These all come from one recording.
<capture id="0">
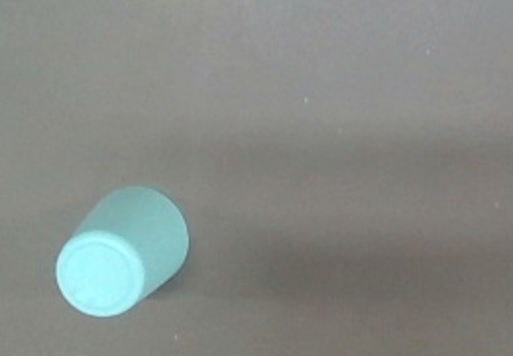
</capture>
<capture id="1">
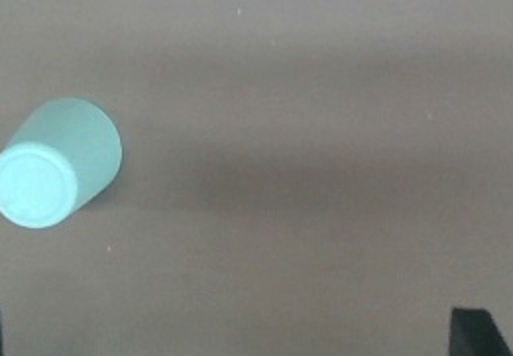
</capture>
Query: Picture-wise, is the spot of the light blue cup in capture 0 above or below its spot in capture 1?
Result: Below.
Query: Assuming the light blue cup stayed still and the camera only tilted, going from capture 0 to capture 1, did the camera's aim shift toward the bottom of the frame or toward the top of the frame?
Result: Toward the bottom of the frame.
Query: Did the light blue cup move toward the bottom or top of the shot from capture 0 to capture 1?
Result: Top.
